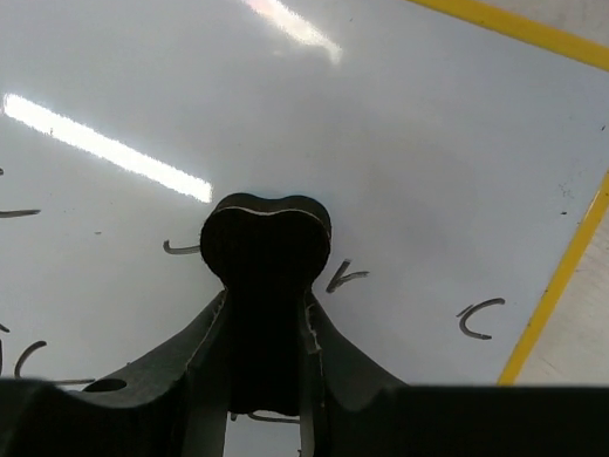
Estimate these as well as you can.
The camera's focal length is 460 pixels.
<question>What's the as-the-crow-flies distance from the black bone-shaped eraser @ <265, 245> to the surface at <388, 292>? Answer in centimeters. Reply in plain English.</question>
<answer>My estimate is 7.7 cm.</answer>
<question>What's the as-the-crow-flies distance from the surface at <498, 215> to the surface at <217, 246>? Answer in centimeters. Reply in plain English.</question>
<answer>My estimate is 11.4 cm.</answer>
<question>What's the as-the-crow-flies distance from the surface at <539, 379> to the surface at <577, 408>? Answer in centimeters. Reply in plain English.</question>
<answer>My estimate is 17.4 cm.</answer>
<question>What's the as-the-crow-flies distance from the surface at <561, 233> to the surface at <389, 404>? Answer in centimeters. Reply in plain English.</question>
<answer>My estimate is 16.8 cm.</answer>
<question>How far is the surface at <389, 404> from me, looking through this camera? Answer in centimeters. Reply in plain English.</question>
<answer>I'd say 3.9 cm.</answer>
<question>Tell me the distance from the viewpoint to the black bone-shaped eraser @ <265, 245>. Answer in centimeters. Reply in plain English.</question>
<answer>It's roughly 13.4 cm from the lens.</answer>
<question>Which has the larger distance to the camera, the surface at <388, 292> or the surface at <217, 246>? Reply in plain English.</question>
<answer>The surface at <388, 292> is deeper.</answer>
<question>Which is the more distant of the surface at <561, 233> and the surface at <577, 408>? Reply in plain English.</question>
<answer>The surface at <561, 233> is further.</answer>
